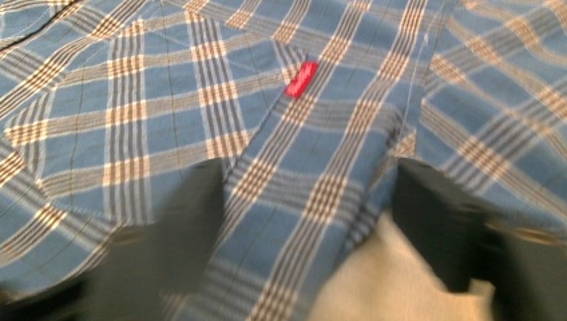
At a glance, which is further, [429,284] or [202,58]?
[202,58]

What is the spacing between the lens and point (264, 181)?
12.3 centimetres

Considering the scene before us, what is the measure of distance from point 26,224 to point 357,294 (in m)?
0.13

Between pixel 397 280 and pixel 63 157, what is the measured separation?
5.85 inches

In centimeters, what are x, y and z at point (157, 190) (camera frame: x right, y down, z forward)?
(-5.2, 1.2, 12.1)

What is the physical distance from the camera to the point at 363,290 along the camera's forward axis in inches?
4.24

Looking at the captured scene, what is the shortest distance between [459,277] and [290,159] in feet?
0.25

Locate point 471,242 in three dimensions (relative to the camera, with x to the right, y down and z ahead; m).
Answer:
(0.041, 0.018, 0.063)

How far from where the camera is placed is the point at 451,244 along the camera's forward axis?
65 mm

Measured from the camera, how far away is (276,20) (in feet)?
0.55

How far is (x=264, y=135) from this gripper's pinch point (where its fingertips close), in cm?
3.4

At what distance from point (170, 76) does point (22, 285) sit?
104 millimetres

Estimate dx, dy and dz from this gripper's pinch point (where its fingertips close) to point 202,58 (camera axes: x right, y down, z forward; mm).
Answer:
(-51, -63, 42)

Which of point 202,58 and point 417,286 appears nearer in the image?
point 417,286

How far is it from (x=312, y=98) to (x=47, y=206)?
124 millimetres

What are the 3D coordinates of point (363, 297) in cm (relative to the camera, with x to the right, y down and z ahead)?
(3.0, 5.0, 10.6)

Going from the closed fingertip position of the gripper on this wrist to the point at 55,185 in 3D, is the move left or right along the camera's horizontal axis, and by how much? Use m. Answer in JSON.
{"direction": "left", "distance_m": 0.104}

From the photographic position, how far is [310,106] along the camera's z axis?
142mm

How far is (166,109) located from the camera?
0.455 feet

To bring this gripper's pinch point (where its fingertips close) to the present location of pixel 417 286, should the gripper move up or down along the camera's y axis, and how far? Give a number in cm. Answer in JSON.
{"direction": "down", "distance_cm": 3.9}

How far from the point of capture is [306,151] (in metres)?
0.13

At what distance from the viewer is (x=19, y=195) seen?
0.391ft

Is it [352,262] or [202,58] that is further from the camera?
[202,58]

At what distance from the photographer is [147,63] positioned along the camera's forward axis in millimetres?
151

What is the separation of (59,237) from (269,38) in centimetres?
13.6
